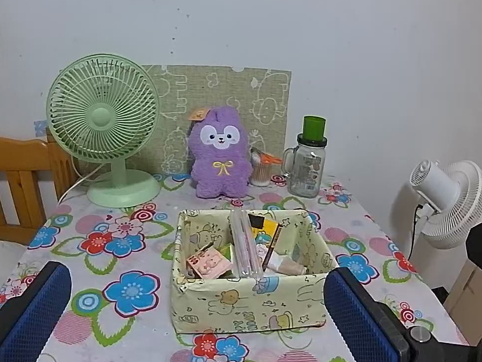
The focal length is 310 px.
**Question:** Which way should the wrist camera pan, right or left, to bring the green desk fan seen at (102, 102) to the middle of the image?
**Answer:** left

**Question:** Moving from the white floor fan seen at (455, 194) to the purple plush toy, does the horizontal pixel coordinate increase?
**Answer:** no

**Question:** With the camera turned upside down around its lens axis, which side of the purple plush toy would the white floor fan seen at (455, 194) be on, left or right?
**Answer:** left

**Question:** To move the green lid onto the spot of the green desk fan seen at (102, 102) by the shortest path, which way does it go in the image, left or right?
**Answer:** left

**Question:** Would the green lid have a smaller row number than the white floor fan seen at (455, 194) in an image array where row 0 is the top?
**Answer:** yes

